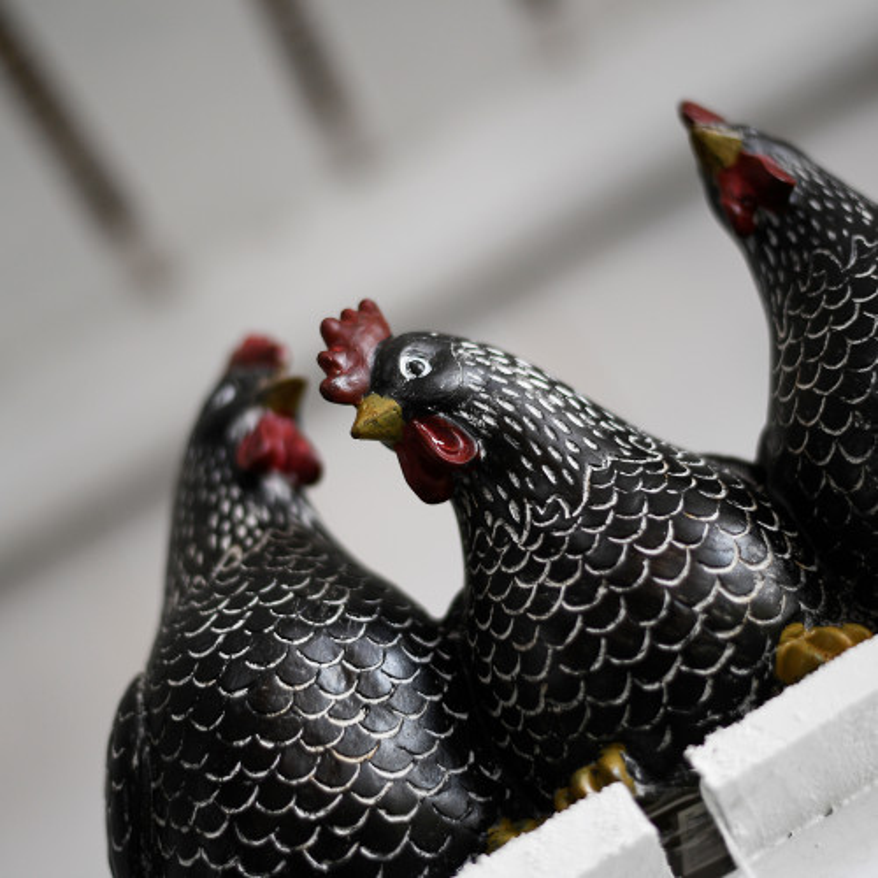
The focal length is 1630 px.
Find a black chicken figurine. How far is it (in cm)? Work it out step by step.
Position in the image: (287, 680)
Edges: (239, 348), (323, 875)
Apparent size = sqrt((323 - 239)^2 + (875 - 348)^2) = 534 px
True size ≈ 12.9 cm
Depth = focal length * true size / apparent size = 1630 * 12.9 / 534 = 39.4 cm
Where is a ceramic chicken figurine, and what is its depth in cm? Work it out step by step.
Position in the image: (580, 552)
Edges: (352, 313), (738, 717)
Apparent size = sqrt((738 - 352)^2 + (717 - 313)^2) = 559 px
True size ≈ 13.1 cm
Depth = focal length * true size / apparent size = 1630 * 13.1 / 559 = 38.2 cm
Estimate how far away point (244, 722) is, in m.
0.387
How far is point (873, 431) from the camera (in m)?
0.384
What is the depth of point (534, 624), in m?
0.378
